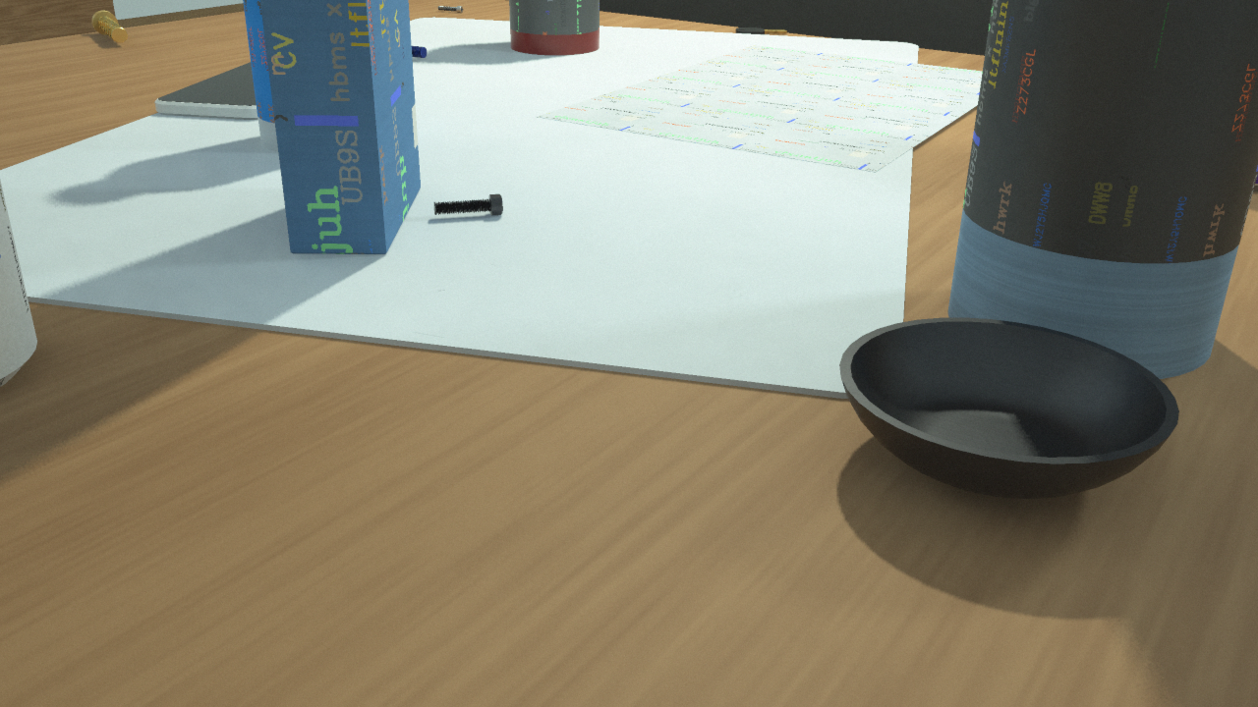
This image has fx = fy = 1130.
**Give me the depth of point (40, 463). Answer in centimetres. No need to be exact. Leave out the unit.**
30

**Next, the distance between the bowl at (1006, 405) and the bolt at (471, 206). Answer in centimetres. No need to be exact. Leave out the unit.**
25

**How far does point (1133, 699) sit from point (984, 410)? Answer in centimetres. No need to be exact. Leave out the unit.**
12

**If I'm looking through this camera, how far away is the bowl at (1006, 405)? Answer in centimetres. No need to be exact. Leave out the unit.**
33

**Give an estimate of the distance between point (719, 109) and point (706, 32). Answer in centimetres. No need to be exact. Leave out the unit.**
29

**How far off is point (1116, 190) from whoever took this picture? Answer in centimetres. No need to be exact. Leave out the unit.**
34

**Guess how far the bolt at (471, 206) is from the lens. Answer in centimetres. No need to be exact. Leave out the unit.**
49

**Give the range difference of point (405, 488) relative to point (1133, 699). Answer in centimetres. No need to be exact. Leave out the unit.**
7

